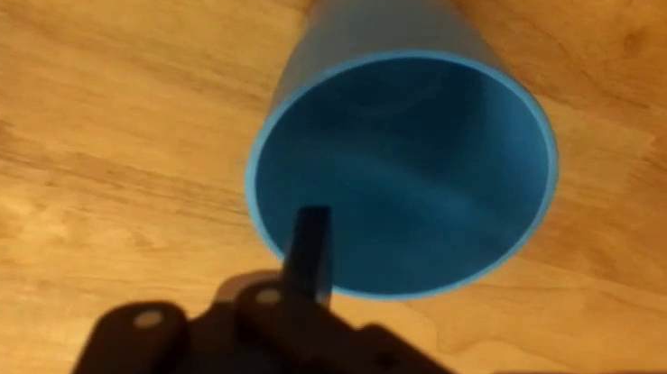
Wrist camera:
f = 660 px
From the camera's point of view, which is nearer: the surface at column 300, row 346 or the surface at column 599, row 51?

Between the surface at column 300, row 346 and the surface at column 599, row 51, the one that comes first in depth is the surface at column 300, row 346.

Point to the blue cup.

column 397, row 160

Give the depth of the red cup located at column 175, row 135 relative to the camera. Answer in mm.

This photo doesn't show any red cup.

